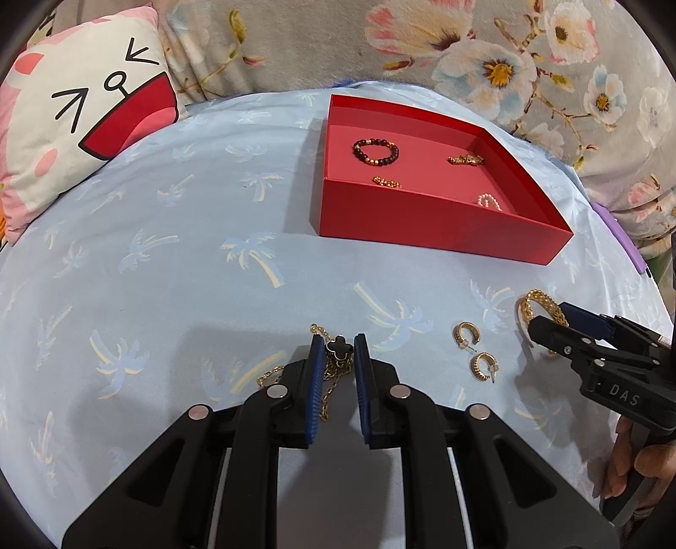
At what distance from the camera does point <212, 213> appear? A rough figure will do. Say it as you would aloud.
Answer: Nineteen centimetres.
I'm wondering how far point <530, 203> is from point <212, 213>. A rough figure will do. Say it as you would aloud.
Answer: Thirty-three centimetres.
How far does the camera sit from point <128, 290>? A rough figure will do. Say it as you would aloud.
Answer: Thirteen centimetres.
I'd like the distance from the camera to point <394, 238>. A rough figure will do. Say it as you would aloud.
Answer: Nineteen centimetres.
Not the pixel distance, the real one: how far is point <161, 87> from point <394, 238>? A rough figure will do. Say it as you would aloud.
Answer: Forty-two centimetres.
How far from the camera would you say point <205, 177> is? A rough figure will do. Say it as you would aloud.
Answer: Twenty-three centimetres.
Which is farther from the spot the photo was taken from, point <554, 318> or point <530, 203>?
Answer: Point <530, 203>.
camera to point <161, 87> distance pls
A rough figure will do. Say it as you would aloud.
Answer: Twenty-six centimetres.
